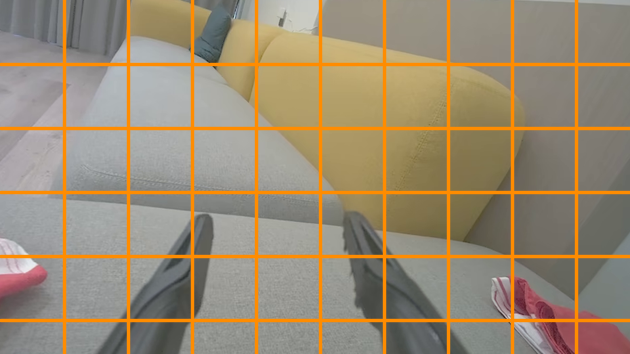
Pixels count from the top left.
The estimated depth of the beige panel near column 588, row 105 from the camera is 734 millimeters.
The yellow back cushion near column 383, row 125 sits 752 millimeters from the camera.
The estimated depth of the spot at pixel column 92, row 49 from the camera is 2961 millimeters.
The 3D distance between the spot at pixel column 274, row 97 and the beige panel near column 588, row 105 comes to 940 millimeters.
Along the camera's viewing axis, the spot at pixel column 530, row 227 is 785 millimeters out.
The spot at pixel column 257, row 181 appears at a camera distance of 639 millimeters.
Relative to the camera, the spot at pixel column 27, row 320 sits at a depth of 189 millimeters.
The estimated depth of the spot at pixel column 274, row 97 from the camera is 1314 millimeters.
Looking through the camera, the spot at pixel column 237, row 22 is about 2164 millimeters away.
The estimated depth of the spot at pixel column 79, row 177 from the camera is 480 millimeters.
